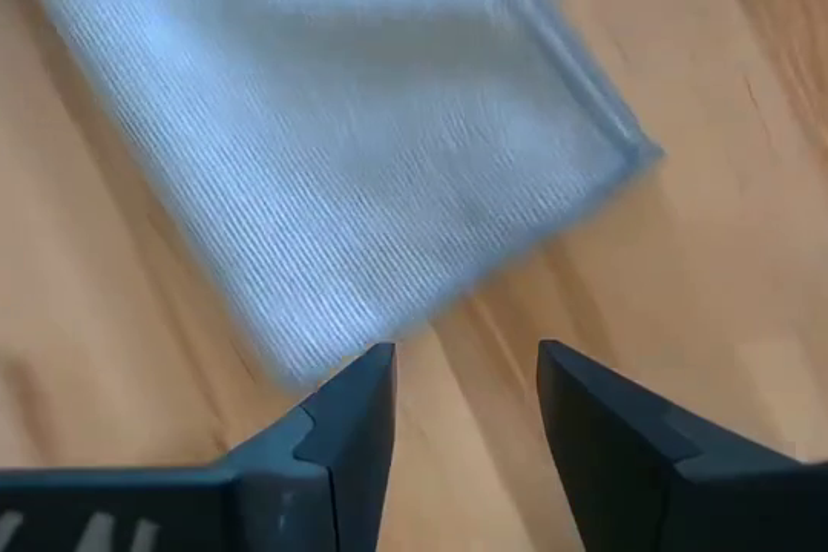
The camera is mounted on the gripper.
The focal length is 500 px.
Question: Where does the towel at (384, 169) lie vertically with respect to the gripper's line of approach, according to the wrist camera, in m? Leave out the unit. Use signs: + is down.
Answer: -0.031

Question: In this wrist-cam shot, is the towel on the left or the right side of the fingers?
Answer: left

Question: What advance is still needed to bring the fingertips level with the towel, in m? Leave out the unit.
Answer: 0.079

